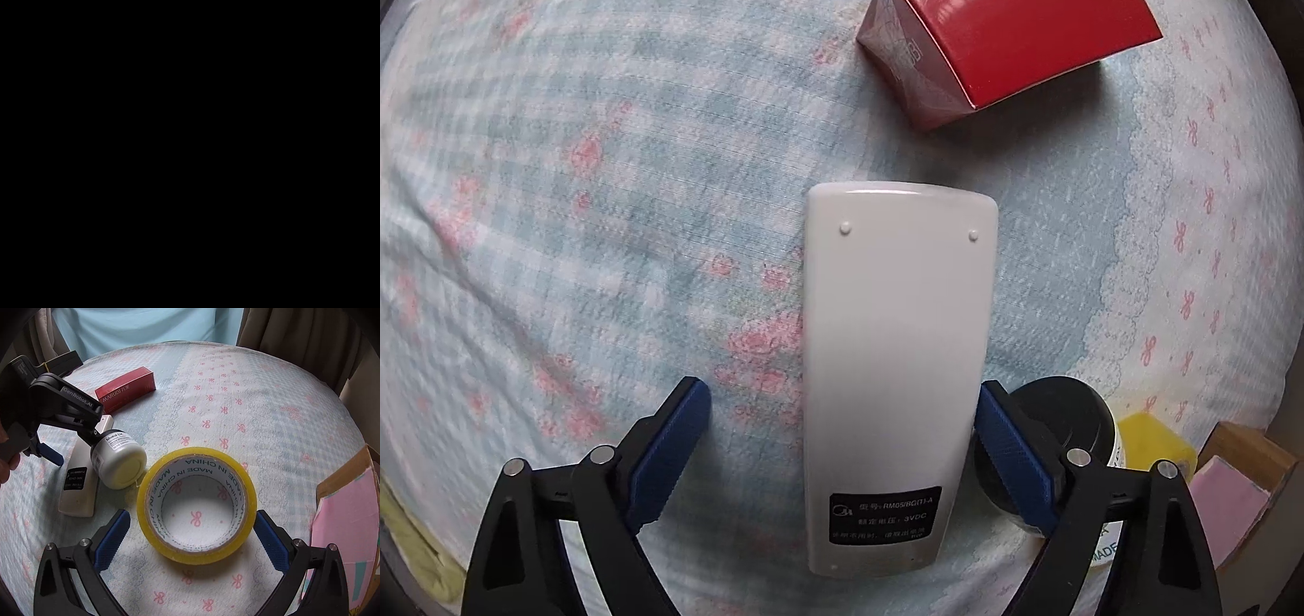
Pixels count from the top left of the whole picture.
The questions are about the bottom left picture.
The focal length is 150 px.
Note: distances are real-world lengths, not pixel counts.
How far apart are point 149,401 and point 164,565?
234 millimetres

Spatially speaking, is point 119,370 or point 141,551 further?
point 119,370

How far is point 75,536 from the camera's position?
0.395 ft

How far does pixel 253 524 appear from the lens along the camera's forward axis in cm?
10.7

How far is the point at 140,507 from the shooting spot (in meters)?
0.11

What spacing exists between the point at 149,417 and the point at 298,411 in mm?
270

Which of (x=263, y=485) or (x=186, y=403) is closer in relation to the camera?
(x=263, y=485)

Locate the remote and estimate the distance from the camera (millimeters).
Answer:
(77, 481), 136 millimeters

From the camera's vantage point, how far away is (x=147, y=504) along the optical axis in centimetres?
10.8

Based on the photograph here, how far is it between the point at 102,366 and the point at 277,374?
54.5 centimetres

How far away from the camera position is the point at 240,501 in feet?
0.39

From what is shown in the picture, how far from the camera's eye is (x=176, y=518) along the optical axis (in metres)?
0.14

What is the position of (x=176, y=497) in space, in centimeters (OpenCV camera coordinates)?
(-1.4, 2.8, 14.7)

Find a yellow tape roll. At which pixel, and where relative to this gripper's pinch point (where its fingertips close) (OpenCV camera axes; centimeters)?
[197,507], offset (0.5, 0.0, 1.3)

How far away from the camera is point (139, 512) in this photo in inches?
4.13

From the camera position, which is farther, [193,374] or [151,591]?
[193,374]

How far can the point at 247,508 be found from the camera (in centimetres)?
10.3

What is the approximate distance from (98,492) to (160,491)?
0.08 m

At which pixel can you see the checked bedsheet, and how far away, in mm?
(261, 402), 211 mm

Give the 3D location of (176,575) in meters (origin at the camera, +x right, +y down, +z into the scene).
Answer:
(-0.014, 0.100, 0.110)
